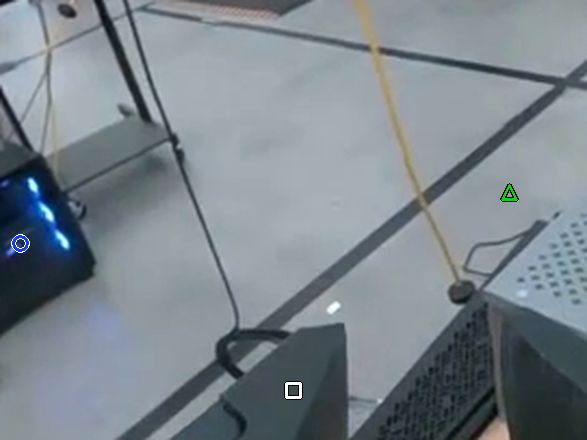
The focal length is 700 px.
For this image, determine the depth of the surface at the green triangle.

7.6 feet, roughly.

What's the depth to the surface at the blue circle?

Estimated at 7.7 feet.

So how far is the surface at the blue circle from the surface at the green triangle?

About 5.3 feet, straight-line.

